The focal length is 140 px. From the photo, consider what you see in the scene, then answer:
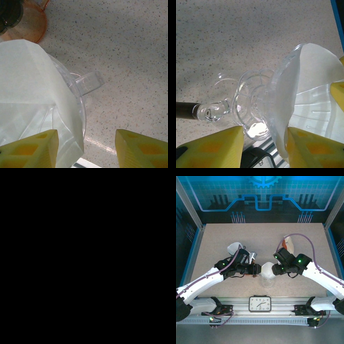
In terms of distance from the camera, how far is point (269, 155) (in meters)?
0.273

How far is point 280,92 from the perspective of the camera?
94mm

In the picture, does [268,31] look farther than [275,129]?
Yes

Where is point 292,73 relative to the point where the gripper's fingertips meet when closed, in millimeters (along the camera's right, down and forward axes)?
(19, -41, 1)

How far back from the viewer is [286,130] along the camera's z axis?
0.090 m

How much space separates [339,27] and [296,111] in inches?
22.85

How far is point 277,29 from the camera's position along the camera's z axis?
1.191 feet

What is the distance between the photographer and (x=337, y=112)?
143 mm

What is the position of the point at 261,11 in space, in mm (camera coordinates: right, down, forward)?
(3, -180, 337)

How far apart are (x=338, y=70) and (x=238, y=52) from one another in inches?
8.19

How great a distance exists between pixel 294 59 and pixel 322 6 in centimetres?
52.7

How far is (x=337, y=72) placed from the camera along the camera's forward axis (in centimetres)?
14.1

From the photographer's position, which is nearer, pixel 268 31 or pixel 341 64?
pixel 341 64

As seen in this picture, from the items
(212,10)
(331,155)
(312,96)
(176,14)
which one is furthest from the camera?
(212,10)

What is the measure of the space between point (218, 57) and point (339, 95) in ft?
0.725

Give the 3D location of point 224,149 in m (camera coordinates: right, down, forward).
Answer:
(-0.016, 0.030, 0.062)

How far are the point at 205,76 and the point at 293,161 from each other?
225mm

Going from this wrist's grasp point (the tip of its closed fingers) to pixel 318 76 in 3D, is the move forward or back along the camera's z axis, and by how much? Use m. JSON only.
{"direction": "forward", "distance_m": 0.051}

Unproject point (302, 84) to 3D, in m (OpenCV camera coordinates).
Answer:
(0.047, 0.001, 0.148)

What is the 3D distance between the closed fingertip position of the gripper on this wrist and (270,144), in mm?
250

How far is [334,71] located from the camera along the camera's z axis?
14.0 cm

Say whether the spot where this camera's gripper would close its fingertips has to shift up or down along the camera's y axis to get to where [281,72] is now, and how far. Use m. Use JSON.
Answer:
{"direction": "up", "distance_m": 0.042}

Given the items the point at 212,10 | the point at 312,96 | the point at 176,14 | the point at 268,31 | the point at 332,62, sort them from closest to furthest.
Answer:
the point at 332,62
the point at 312,96
the point at 176,14
the point at 212,10
the point at 268,31

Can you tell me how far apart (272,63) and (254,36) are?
0.080 meters

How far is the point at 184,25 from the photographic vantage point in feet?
0.788

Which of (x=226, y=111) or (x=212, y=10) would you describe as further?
(x=212, y=10)

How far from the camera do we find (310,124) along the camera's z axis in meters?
0.147
